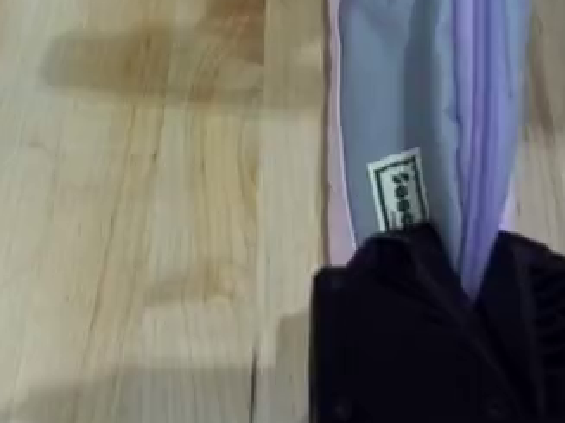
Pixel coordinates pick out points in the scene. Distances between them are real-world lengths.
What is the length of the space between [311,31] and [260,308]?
14.1 cm

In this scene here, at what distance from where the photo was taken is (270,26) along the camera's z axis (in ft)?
1.02

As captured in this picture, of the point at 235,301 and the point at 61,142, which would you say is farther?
the point at 61,142

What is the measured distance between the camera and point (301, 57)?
305 millimetres

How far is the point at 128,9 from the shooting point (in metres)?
0.32

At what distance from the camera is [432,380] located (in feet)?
0.36

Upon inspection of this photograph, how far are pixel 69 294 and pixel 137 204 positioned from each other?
0.152ft

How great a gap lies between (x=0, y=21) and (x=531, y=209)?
26.9 centimetres

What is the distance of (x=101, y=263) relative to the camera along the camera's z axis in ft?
0.88

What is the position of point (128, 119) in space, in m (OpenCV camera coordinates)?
(-0.071, -0.042, 0.293)

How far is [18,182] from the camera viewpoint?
0.922 feet

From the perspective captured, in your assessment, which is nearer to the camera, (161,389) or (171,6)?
(161,389)

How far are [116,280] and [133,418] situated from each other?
56 mm

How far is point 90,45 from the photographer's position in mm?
308

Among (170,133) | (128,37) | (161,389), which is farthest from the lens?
(128,37)

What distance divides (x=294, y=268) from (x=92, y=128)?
114mm

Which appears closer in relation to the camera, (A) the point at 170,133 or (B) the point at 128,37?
(A) the point at 170,133

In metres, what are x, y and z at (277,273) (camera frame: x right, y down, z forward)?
(-0.002, 0.026, 0.265)

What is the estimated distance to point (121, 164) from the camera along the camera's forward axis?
284 millimetres

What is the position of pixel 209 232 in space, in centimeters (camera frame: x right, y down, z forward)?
(-3.1, 0.9, 27.2)

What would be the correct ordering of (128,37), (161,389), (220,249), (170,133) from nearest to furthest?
1. (161,389)
2. (220,249)
3. (170,133)
4. (128,37)

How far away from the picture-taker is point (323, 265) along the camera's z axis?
0.865 ft

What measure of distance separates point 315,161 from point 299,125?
0.02 m
